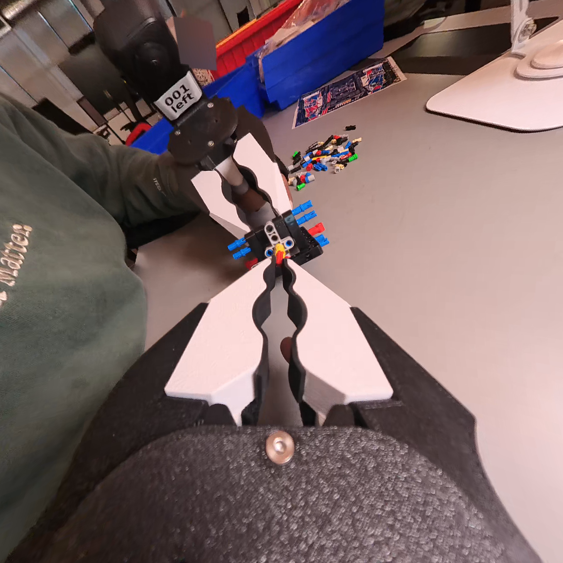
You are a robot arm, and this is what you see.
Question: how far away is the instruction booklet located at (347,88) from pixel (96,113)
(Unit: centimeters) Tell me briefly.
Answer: Approximately 417.5 cm.

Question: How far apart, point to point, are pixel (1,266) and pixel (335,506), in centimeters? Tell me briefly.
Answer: Estimated: 27.5 cm.

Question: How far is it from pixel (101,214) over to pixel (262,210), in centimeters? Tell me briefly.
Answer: 21.6 cm

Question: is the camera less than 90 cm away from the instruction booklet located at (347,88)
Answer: Yes.

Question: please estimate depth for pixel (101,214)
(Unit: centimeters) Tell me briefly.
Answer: Maybe 31.6 cm.

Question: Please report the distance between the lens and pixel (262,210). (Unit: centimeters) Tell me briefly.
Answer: About 34.0 cm from the camera.

